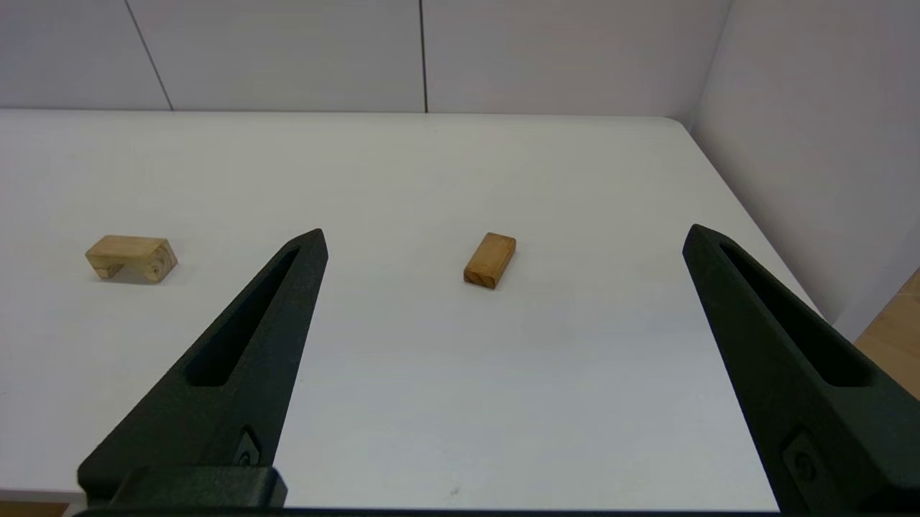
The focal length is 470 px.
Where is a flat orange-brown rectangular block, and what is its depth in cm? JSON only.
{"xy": [489, 259], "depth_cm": 37.7}
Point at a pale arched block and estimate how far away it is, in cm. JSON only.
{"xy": [133, 257], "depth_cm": 37.0}
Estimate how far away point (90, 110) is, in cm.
67.0
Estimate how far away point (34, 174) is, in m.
0.529
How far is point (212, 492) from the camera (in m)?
0.057
